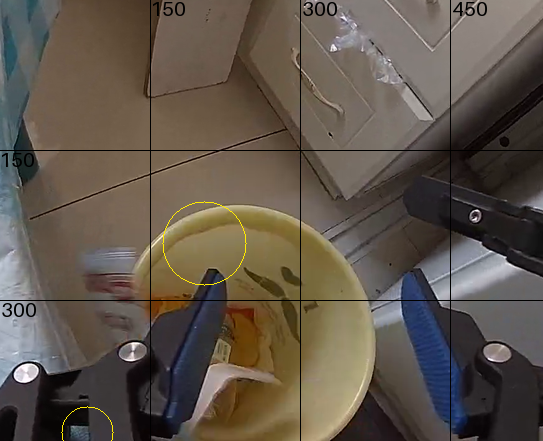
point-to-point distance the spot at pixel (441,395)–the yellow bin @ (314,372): 33.1cm
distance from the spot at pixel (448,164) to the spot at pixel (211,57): 64.4cm
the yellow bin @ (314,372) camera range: 38.4cm
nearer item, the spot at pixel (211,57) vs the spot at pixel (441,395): the spot at pixel (441,395)
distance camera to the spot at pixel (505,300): 29.3cm
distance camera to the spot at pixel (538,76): 68.5cm
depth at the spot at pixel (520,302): 28.0cm
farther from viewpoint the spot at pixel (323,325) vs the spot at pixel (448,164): the spot at pixel (448,164)
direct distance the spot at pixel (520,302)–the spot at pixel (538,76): 69.8cm
